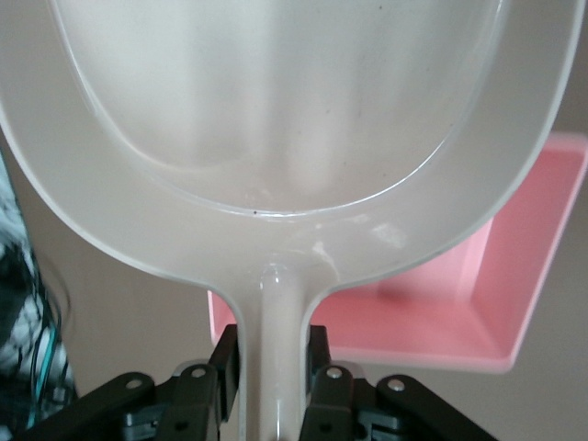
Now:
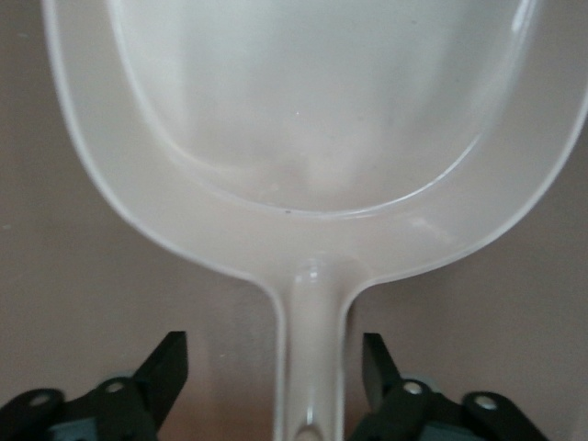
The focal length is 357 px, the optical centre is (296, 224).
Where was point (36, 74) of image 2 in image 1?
out of view
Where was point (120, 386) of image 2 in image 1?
on the gripper
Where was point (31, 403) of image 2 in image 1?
on the gripper
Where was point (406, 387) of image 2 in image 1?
on the gripper
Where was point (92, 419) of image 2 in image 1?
on the gripper
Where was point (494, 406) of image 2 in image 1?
on the gripper
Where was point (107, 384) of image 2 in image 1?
on the gripper
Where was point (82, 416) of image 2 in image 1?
on the gripper
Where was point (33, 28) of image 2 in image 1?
out of view
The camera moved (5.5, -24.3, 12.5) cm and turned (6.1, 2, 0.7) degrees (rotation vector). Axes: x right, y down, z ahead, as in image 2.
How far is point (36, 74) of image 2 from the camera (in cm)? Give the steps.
In image 1: out of view, so can't triangulate
Depth by eye ≈ 18.9 cm
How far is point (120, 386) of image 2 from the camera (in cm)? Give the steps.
In image 1: it moves with the camera, so can't triangulate
Depth by eye ≈ 11.0 cm
